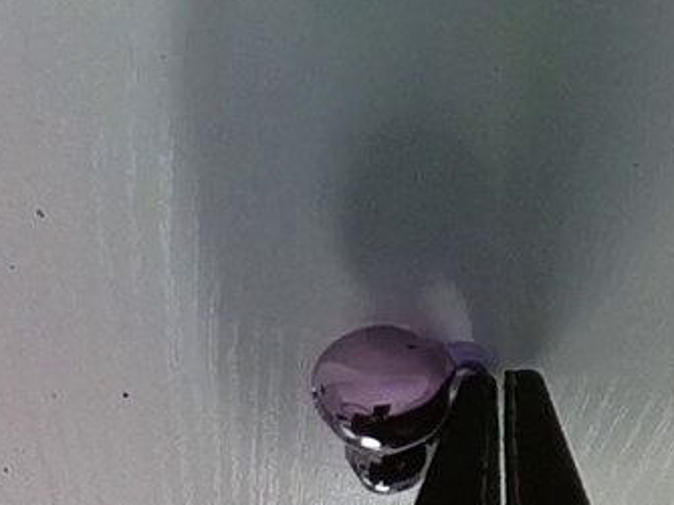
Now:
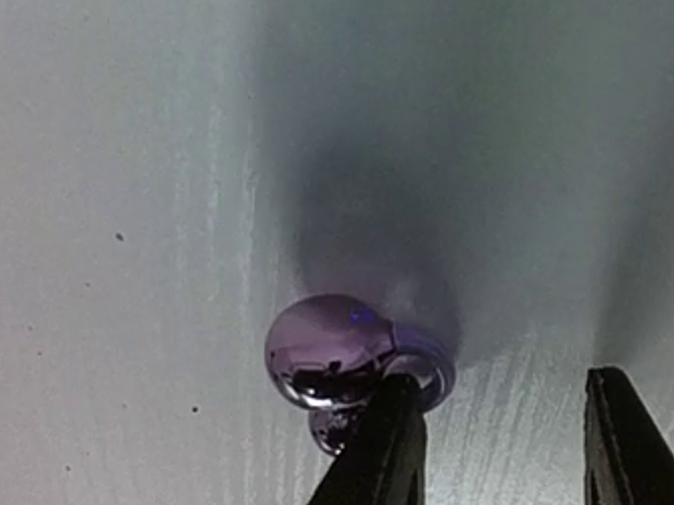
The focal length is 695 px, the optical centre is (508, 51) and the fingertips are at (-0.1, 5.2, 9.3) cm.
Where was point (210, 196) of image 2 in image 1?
[128, 165]
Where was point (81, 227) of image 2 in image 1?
[2, 205]
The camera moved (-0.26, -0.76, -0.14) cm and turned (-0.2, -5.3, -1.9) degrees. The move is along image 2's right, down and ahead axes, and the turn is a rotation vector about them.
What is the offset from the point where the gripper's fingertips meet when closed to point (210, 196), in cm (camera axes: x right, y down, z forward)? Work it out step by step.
Match in image 1: (128, 165)
Lens distortion: large, but it mostly cancels out here
Corrected for the turn = (128, 165) rotated by (0.2, 5.3, 1.9) degrees = (205, 146)
Disparity in y = 146 - 196 = -50 px
Pixels from centre = 146 - 51 = 95 px
Depth = (focal length · move down - pixels from centre · move ahead) / disparity = (695 · (-0.76) - 95 · (-0.14)) / (-50) = (-528.2 - (-13.3)) / (-50) = -514.9 / (-50) = 10.3 cm
Right of the camera ≈ -4.8 cm
Down from the camera ≈ 2.3 cm
Offset = (right, down, depth) - fingertips = (-4.8, 2.3, 10.3) - (-0.1, 5.2, 9.3) = (-4.7, -2.9, 1.0) cm
Would closing now pinch that exact spot? no
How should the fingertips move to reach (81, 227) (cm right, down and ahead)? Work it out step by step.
Match in image 1: (2, 205)
Lens distortion: large, but it mostly cancels out here
Corrected for the turn = (2, 205) rotated by (0.2, 5.3, 1.9) degrees = (90, 179)
Disparity in y = 179 - 227 = -48 px
Pixels from centre = 179 - 51 = 128 px
Depth = (focal length · move down - pixels from centre · move ahead) / disparity = (695 · (-0.76) - 128 · (-0.14)) / (-48) = (-528.2 - (-17.92)) / (-48) = -510.28 / (-48) = 10.6 cm
Right of the camera ≈ -7.7 cm
Down from the camera ≈ 3.2 cm
Offset = (right, down, depth) - fingertips = (-7.7, 3.2, 10.6) - (-0.1, 5.2, 9.3) = (-7.6, -2.0, 1.3) cm
Would closing now pinch that exact spot? no
